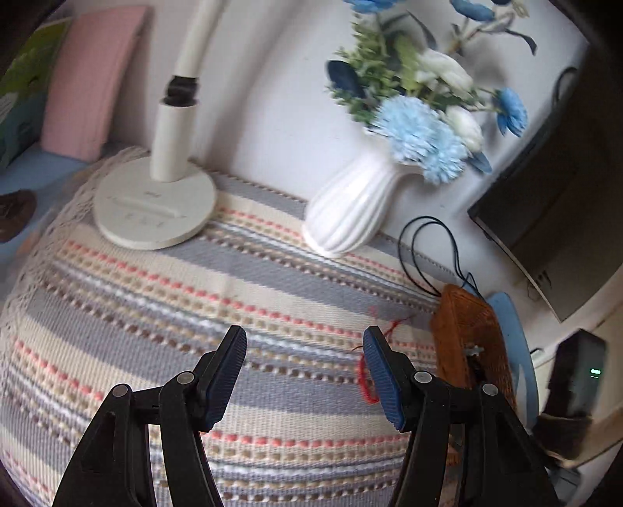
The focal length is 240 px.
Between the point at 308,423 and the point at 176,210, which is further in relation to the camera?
the point at 176,210

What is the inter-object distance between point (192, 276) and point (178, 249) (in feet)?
0.122

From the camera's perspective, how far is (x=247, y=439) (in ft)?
0.510

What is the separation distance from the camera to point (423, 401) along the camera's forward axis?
61mm

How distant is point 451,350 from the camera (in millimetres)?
258

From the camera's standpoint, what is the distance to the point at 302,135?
0.960 ft

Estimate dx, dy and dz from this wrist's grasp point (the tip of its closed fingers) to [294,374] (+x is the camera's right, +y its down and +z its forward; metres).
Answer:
(-0.011, 0.067, 0.080)

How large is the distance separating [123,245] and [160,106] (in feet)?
0.490

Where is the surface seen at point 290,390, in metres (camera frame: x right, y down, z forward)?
(-0.015, 0.114, 0.198)

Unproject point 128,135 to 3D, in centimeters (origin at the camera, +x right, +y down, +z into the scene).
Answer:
(-28.5, -21.0, 26.2)

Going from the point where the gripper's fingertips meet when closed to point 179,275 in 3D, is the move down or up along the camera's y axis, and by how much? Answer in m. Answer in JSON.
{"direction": "up", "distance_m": 0.026}

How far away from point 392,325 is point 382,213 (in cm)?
14.8

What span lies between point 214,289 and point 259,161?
8.05 inches

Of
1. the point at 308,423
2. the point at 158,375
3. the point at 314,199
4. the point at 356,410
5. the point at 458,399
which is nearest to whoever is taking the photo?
the point at 458,399

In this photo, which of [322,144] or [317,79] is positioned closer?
[317,79]

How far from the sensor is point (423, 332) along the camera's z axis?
32.3cm

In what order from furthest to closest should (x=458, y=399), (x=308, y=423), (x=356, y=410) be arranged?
(x=356, y=410)
(x=308, y=423)
(x=458, y=399)

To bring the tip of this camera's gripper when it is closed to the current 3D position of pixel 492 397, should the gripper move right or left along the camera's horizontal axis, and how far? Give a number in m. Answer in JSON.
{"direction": "right", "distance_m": 0.063}

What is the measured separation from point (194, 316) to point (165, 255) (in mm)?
73

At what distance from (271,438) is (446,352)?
0.249m

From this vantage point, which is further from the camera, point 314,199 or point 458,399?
point 314,199

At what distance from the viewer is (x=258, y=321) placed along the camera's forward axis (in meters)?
0.226

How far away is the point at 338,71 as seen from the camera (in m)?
0.184

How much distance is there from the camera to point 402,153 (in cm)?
17.9

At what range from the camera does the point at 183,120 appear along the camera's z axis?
0.196m

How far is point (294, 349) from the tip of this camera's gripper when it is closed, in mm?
106

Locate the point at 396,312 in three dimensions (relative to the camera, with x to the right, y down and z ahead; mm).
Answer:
(129, 66, 322)
